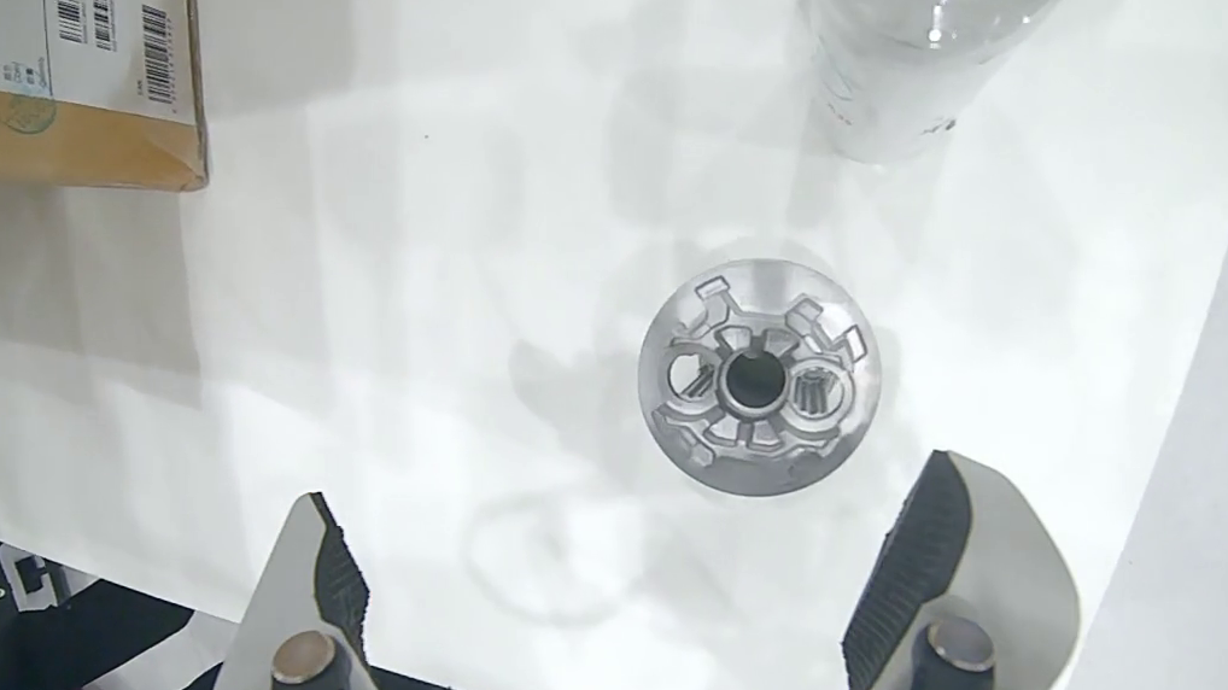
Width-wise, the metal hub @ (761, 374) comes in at 5.7 centimetres.
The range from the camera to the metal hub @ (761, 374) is 13.7 centimetres.
